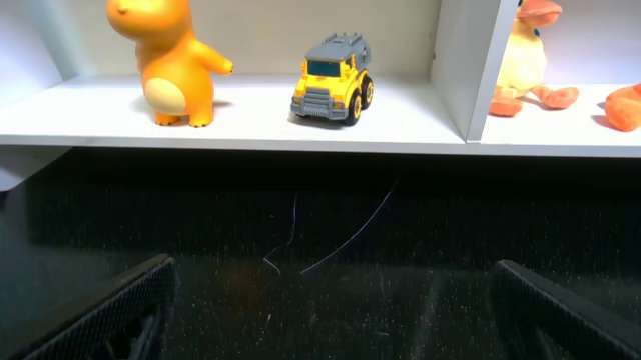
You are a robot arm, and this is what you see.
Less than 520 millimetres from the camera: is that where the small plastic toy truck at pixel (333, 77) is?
Yes.
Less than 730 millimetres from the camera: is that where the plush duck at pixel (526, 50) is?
Yes.
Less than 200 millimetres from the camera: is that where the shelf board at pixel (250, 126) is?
No.
